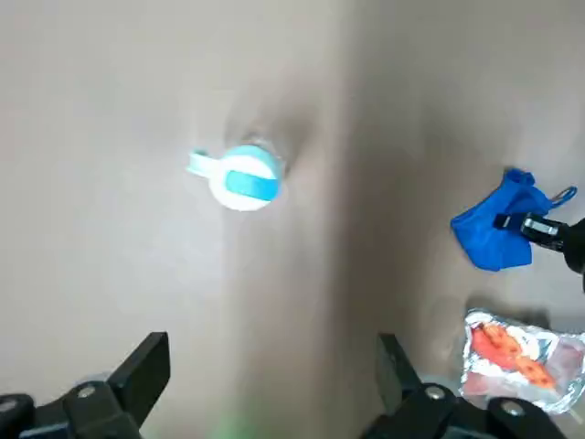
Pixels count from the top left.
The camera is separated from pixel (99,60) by 0.48m.
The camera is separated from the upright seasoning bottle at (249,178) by 0.33m.
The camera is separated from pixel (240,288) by 0.57m.
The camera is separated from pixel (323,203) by 0.54m.
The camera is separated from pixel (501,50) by 0.49m.
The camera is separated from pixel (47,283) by 0.57m.
